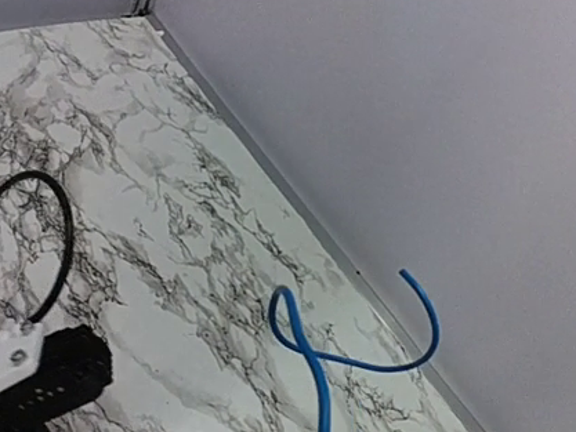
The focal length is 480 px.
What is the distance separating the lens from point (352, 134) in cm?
59.2

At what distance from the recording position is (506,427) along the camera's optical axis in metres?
0.53

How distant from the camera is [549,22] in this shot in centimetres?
38.3

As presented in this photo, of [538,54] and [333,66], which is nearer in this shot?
[538,54]

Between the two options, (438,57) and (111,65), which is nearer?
(438,57)

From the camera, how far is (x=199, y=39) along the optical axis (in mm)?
760

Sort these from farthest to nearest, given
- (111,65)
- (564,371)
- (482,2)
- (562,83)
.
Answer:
(111,65) → (564,371) → (482,2) → (562,83)

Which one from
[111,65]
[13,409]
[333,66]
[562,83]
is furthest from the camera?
[111,65]

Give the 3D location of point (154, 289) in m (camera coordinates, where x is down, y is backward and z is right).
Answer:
(0.078, -0.493, -0.144)

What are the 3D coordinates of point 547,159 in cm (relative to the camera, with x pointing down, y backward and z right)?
(-5.7, -42.4, 25.8)

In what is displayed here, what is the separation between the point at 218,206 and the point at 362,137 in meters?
0.20

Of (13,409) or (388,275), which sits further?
(388,275)

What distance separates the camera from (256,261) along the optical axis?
0.57 meters

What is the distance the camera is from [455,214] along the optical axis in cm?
51.8

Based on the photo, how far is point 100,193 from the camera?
0.54m

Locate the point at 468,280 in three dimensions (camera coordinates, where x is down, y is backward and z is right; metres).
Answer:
(0.076, -0.527, 0.211)

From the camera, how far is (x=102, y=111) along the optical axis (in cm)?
62.1

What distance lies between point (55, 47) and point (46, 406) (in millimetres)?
656

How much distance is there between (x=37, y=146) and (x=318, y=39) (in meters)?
0.38

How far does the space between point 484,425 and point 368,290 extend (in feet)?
0.81

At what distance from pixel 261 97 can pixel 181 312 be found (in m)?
0.35

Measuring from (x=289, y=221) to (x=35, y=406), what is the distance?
1.598 ft

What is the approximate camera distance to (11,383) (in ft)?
0.53
